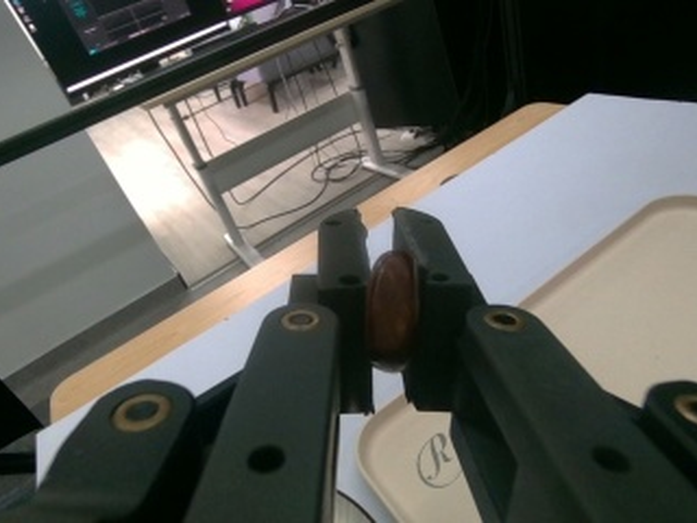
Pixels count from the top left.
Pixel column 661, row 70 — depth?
approx. 1224 mm
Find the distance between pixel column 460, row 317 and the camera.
approx. 86 mm
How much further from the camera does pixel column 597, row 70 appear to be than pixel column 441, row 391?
approx. 1276 mm
